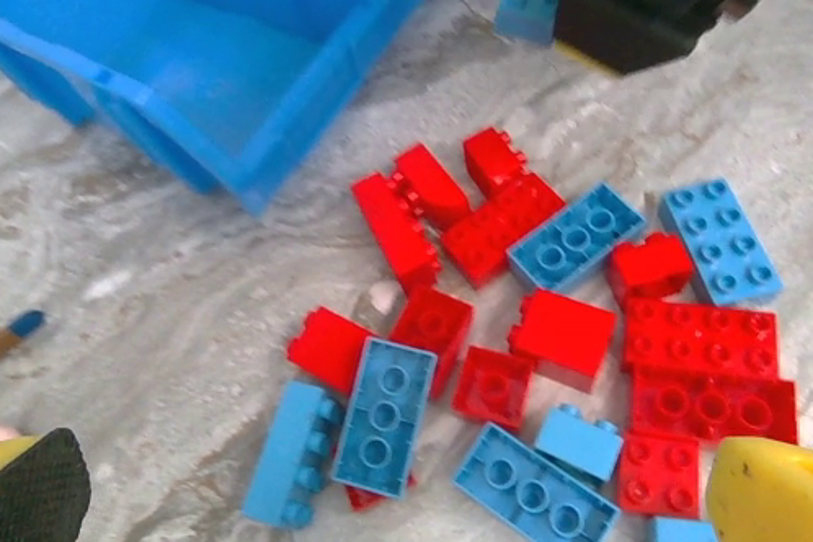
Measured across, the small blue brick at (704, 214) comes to 0.03 metres.
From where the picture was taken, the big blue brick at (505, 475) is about 0.28 metres away.
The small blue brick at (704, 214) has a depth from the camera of 0.32 metres.
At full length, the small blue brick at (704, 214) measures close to 0.06 metres.
